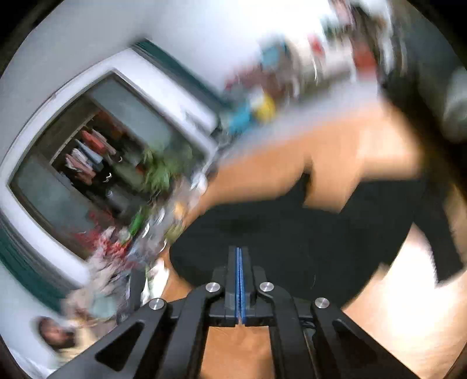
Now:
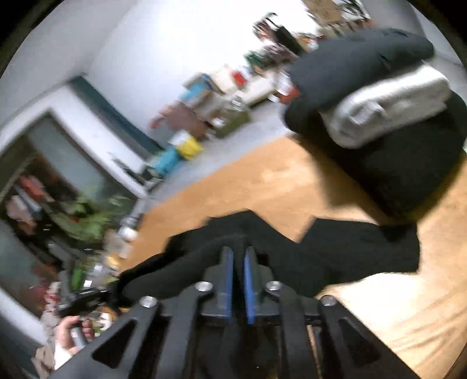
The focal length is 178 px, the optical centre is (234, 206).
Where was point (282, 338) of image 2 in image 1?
on the gripper
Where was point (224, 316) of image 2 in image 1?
on the gripper
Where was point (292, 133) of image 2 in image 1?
[389, 104]
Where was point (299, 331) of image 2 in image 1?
on the gripper
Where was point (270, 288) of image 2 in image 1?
on the gripper
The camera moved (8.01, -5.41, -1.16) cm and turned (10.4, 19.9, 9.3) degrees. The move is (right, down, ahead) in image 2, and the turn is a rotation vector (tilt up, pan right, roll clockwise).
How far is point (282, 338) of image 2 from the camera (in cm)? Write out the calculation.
Match in image 1: it moves with the camera, so can't triangulate
Estimated depth ≈ 4.9 cm
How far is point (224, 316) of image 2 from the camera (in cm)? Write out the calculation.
Match in image 1: it moves with the camera, so can't triangulate
Estimated depth ≈ 6.3 cm
